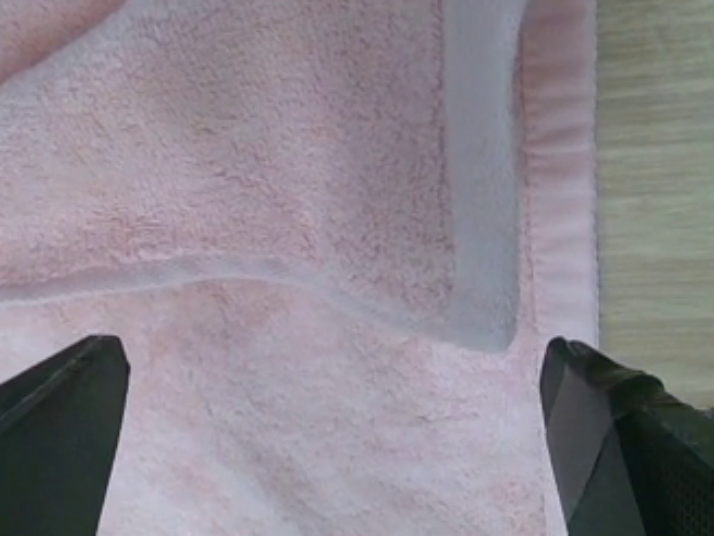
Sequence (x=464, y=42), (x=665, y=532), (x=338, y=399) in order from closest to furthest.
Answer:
(x=665, y=532)
(x=464, y=42)
(x=338, y=399)

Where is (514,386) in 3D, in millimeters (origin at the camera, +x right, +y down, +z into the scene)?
(43, 32, 233)

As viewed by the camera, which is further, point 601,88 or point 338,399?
point 338,399

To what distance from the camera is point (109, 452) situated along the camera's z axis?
14.2cm

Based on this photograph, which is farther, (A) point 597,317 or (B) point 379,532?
(B) point 379,532

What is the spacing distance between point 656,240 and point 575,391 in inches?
3.30

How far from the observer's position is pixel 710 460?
90mm

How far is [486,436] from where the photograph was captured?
9.60 inches

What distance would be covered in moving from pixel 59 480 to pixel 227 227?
0.092m

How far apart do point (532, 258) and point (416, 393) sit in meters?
0.054

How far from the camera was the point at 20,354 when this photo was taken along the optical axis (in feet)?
0.871

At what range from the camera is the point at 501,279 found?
0.177m

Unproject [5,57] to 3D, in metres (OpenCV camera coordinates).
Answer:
(-0.090, -0.054, 0.214)

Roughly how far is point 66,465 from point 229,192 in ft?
0.291

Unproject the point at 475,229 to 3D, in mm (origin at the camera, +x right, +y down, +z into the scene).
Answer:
(24, -8, 175)

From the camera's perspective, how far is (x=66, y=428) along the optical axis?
0.391 feet

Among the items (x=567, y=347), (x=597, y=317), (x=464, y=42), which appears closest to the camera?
(x=567, y=347)

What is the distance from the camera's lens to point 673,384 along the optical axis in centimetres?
22.2

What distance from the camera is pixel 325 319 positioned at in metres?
0.234

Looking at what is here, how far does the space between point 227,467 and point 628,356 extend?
0.129 meters

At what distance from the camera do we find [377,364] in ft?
0.784

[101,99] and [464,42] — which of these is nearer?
[464,42]

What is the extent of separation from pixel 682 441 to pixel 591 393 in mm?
29
